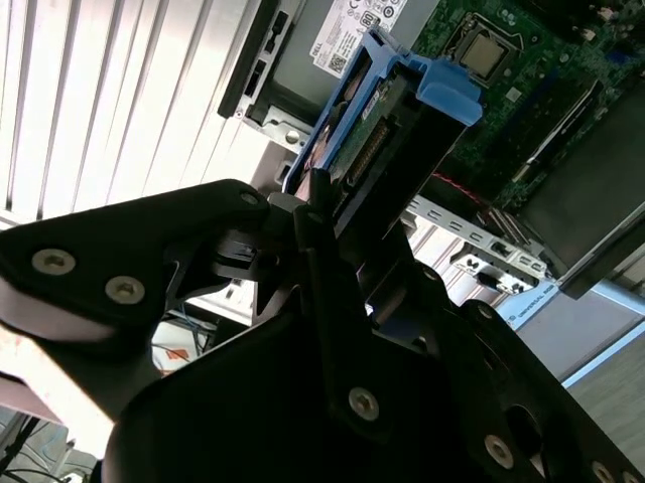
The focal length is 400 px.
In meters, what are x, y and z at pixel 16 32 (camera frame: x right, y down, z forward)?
(-0.323, -0.219, 0.418)

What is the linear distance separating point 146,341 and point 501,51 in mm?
440

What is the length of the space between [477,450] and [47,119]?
0.560 meters

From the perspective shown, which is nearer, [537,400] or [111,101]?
[537,400]

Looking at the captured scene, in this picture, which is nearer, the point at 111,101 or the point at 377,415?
the point at 377,415

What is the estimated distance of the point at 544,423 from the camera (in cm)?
9.3

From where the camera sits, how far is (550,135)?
14.71 inches

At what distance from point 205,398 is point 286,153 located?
41.3 centimetres

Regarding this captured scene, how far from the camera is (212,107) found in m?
0.455

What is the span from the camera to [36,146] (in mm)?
485

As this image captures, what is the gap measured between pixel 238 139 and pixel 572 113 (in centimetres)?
34.9

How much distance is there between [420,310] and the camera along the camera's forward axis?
0.107 m

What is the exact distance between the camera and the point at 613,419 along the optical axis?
2.178 meters

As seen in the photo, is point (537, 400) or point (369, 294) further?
point (369, 294)

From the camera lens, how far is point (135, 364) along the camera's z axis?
0.070m

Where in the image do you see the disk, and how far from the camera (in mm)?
[398,125], 123 mm

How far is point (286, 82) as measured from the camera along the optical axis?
288mm

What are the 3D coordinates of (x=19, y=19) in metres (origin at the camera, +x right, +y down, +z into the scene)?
(-0.314, -0.229, 0.411)
